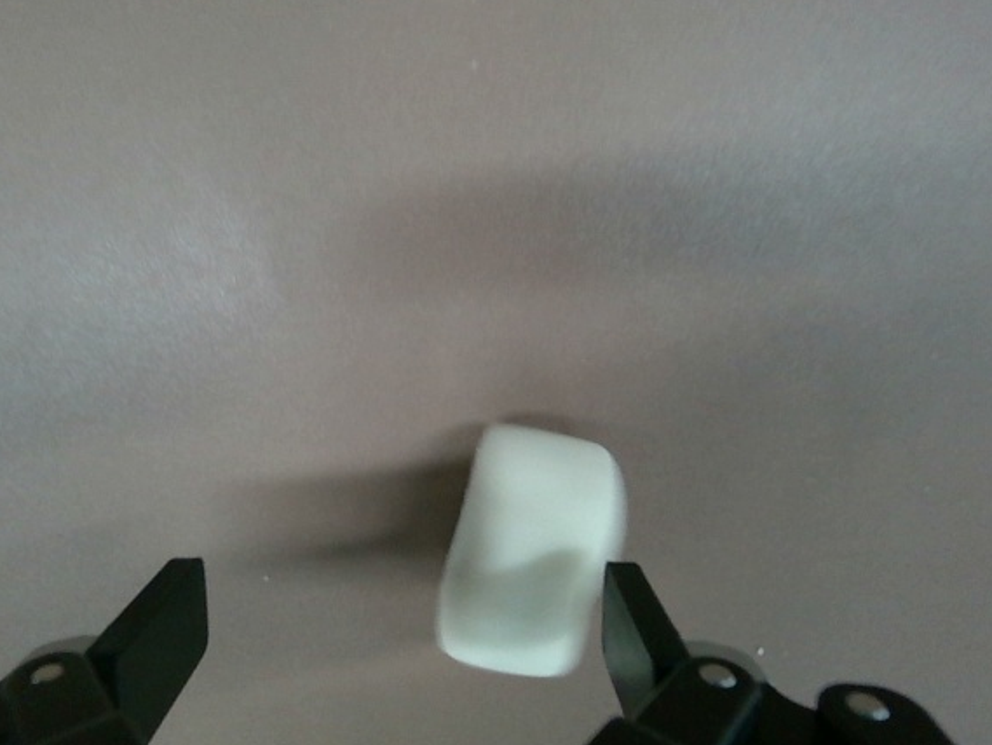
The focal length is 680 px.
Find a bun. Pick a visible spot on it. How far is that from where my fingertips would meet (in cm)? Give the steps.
Where the fingertips would meet: at (404, 601), depth ≈ 16.4 cm
Bun: at (527, 550), depth ≈ 16.8 cm
Forward = object depth - fingertip depth = 16.8 - 16.4 = 0.4 cm
Right of the fingertips ≈ 3.0 cm
Down from the fingertips ≈ -1.1 cm
Straight-line distance = √(forward² + right² + down²) = √(0.4² + 3.0² + (-1.1)²) = 3.2 cm
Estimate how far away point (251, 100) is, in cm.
17.7
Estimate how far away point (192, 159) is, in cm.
17.9
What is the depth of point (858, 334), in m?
0.19
